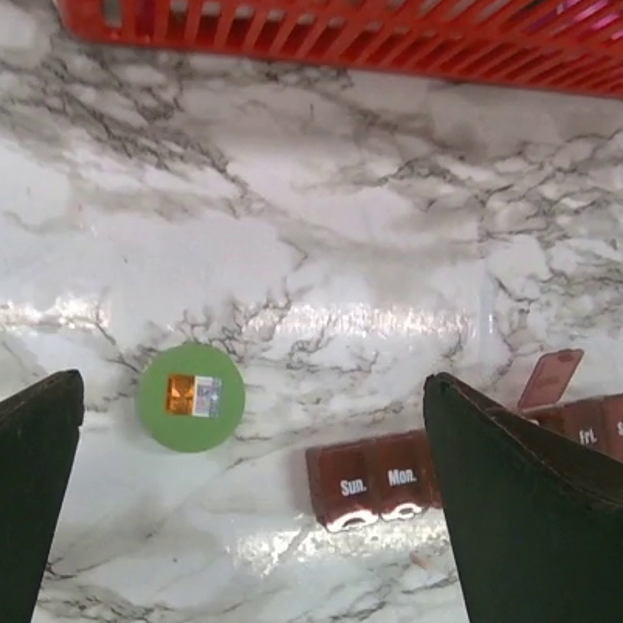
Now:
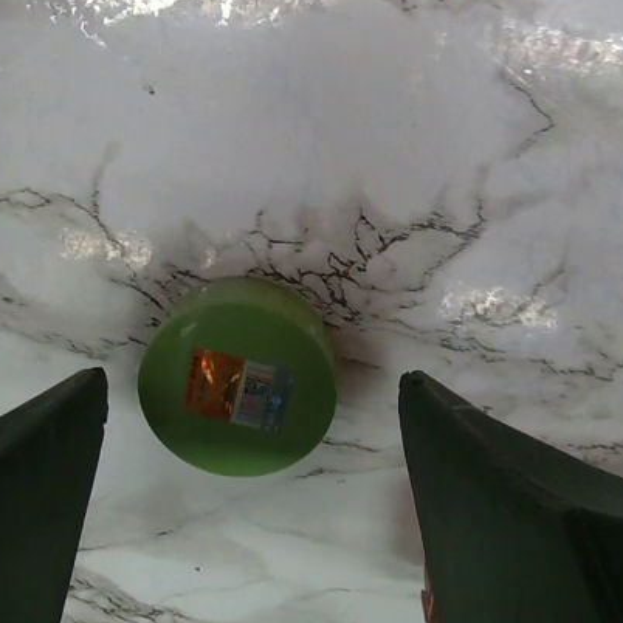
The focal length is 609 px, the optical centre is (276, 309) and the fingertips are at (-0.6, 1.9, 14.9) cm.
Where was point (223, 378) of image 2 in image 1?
[185, 390]
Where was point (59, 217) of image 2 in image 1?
[78, 329]
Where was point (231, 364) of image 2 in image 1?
[188, 381]
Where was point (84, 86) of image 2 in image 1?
[92, 261]
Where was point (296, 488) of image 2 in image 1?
[228, 476]
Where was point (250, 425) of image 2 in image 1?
[203, 415]
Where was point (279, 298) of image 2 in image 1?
[205, 346]
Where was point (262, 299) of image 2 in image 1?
[196, 349]
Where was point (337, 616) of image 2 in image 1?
[271, 573]
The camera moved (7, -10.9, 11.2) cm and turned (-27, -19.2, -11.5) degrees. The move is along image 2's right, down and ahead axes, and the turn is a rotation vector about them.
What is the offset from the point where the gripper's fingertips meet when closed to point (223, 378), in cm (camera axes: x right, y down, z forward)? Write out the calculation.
In image 1: (185, 390)
Lens distortion: small
Without the rotation = (185, 390) rotated by (27, 19.2, 11.5) degrees = (410, 93)
Parallax in y = 93 − 378 = -285 px
Pixels from centre = 93 − 309 = -216 px
Depth = (focal length × move down − pixels from centre × move ahead) ÷ parallax = (609 × (-10.9) − (-216) × 11.2) ÷ (-285) = (-6638.1 − (-2419.2)) ÷ (-285) = -4218.9 ÷ (-285) = 14.8 cm
Right of the camera = (x − centre x) × depth ÷ focal length = (223 − 276) × 14.8 ÷ 609 = -1.3 cm
Down from the camera = (y − centre y) × depth ÷ focal length = (378 − 309) × 14.8 ÷ 609 = 1.7 cm
Offset = (right, down, depth) − fingertips = (-1.3, 1.7, 14.8) − (-0.6, 1.9, 14.9) = (-0.7, -0.2, -0.1) cm
Between the fingers? yes
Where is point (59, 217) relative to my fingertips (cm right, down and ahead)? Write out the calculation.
In image 1: (78, 329)
Lens distortion: small
Without the rotation = (78, 329) rotated by (27, 19.2, 11.5) degrees = (312, 7)
Parallax in x = 312 − 59 = 253 px
Pixels from centre = 312 − 276 = 36 px
Depth = (focal length × move right − pixels from centre × move ahead) ÷ parallax = (609 × 7 − 36 × 11.2) ÷ 253 = (4263 − 403.2) ÷ 253 = 3859.8 ÷ 253 = 15.3 cm
Right of the camera = (x − centre x) × depth ÷ focal length = (59 − 276) × 15.3 ÷ 609 = -5.5 cm
Down from the camera = (y − centre y) × depth ÷ focal length = (217 − 309) × 15.3 ÷ 609 = -2.3 cm
Offset = (right, down, depth) − fingertips = (-5.5, -2.3, 15.3) − (-0.6, 1.9, 14.9) = (-4.9, -4.2, 0.4) cm
Between the fingers? no
